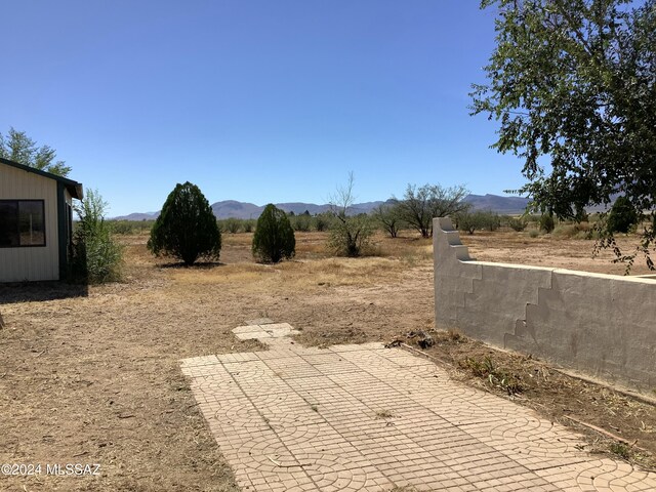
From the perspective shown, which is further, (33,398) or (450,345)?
(450,345)

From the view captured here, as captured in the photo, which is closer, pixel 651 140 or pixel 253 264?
pixel 651 140

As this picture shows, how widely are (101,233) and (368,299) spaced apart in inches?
354

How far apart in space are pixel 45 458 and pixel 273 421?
1764mm

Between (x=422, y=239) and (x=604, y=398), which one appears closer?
(x=604, y=398)

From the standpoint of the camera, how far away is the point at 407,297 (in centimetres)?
1303

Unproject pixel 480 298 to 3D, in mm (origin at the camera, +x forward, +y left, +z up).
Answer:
(7238, -2076, -720)

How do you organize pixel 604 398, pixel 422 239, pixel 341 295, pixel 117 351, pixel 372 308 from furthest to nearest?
pixel 422 239
pixel 341 295
pixel 372 308
pixel 117 351
pixel 604 398

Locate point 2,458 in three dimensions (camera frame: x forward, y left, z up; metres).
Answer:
(3.92, 2.40, -1.57)

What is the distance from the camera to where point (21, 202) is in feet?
48.9

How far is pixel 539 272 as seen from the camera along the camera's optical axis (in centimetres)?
616

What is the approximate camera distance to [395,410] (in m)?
4.92

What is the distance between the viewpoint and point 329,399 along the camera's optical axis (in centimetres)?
527

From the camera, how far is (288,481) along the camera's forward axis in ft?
11.6

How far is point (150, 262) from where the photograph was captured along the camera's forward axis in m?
23.8

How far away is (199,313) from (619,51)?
8.50 meters

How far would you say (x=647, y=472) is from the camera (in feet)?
11.8

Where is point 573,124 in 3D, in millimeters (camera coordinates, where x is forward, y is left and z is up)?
(5973, -2763, 1367)

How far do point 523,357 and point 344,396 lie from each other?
96.2 inches

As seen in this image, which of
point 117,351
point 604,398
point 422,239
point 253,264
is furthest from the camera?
point 422,239

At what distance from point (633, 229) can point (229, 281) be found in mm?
12295

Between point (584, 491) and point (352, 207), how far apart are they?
26710 millimetres

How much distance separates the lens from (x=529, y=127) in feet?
21.2
